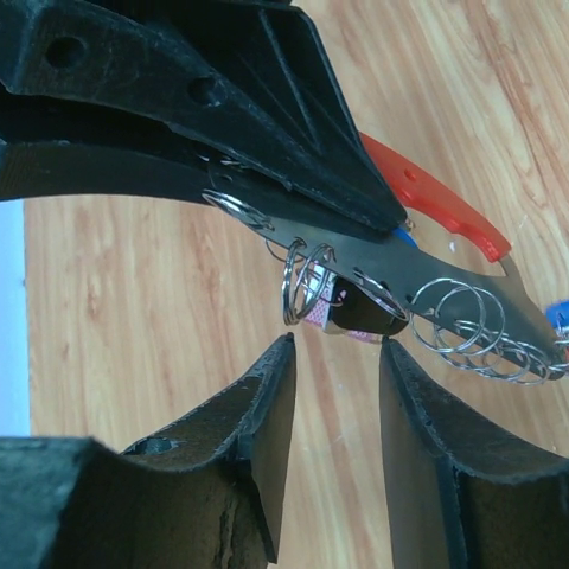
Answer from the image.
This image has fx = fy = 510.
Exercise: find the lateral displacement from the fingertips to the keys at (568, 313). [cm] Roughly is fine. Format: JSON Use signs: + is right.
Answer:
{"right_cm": 13}
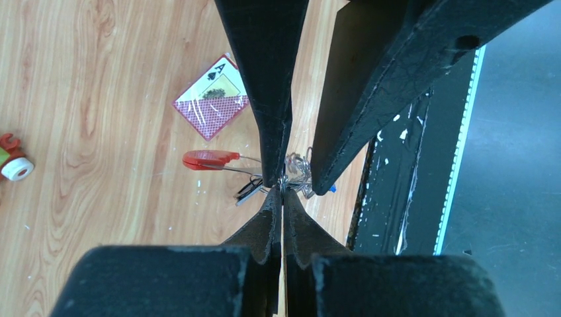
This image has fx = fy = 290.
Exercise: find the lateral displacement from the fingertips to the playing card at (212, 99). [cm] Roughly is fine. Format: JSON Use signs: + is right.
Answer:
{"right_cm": -9}
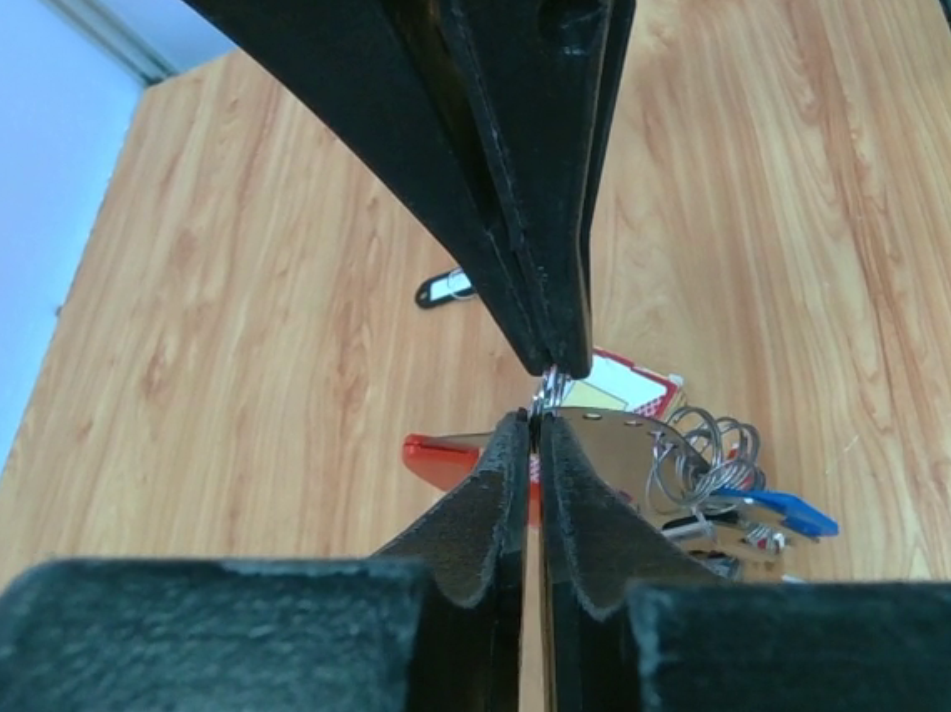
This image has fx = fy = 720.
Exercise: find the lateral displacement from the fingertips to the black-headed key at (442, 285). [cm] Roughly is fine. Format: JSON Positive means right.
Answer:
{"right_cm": -6}
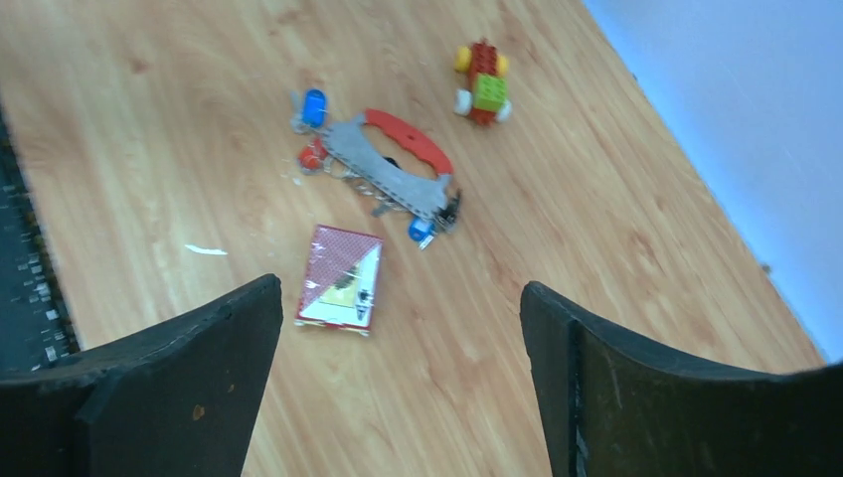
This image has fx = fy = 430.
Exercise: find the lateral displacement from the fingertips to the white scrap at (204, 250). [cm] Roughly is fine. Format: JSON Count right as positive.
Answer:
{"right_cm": -19}
